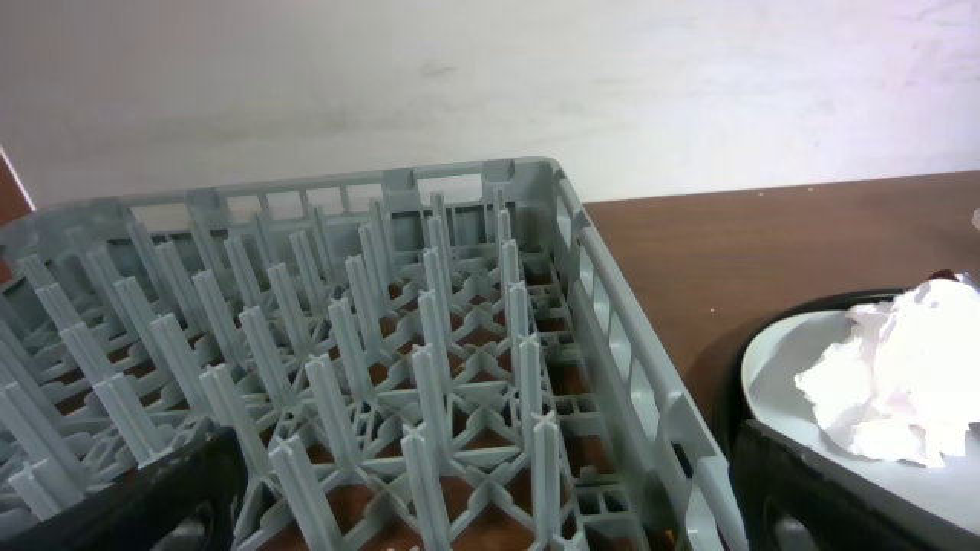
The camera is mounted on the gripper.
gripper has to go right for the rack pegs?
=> Nope
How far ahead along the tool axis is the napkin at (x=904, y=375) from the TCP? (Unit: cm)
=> 15
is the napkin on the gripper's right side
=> Yep
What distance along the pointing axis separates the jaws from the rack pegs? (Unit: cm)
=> 20
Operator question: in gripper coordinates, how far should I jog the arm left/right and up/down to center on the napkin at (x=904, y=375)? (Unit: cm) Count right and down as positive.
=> (23, 10)
